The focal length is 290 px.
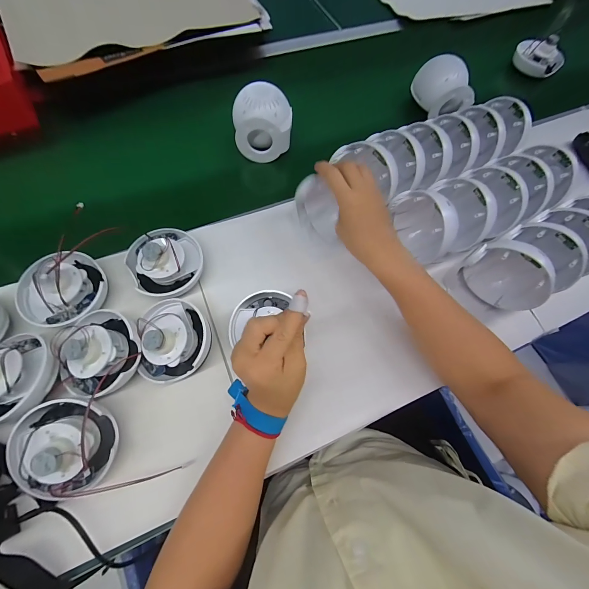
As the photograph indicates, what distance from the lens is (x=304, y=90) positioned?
705 millimetres

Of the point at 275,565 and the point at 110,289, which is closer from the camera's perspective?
the point at 275,565

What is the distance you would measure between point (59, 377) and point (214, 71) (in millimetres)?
726

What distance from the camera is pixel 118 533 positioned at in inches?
13.19

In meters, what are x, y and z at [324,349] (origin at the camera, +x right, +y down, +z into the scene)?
(0.049, 0.091, 0.475)

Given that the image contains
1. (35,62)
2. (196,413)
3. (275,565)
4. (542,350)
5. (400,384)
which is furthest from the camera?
(542,350)

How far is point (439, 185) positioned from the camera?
44.8 cm

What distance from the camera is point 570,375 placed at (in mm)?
800

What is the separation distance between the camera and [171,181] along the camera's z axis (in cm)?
76.8

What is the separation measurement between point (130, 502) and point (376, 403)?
13.90 inches

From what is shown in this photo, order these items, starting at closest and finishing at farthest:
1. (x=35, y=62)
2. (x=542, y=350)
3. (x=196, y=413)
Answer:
(x=196, y=413)
(x=35, y=62)
(x=542, y=350)

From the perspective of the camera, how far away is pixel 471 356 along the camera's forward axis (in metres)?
0.343

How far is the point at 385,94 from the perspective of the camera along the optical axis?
639 millimetres

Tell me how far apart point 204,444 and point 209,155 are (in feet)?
2.309

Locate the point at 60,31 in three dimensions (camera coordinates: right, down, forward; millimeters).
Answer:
(-457, -513, 560)

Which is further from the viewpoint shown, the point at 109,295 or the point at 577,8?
the point at 577,8

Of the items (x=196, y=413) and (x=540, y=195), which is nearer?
(x=196, y=413)

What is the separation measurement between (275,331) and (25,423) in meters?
0.310

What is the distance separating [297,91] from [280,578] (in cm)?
87.3

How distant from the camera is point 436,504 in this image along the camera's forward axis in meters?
0.235

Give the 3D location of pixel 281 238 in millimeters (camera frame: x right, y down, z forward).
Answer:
(-22, -94, 483)

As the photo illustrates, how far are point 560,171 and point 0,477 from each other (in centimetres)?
87.0

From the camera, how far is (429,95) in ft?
1.883
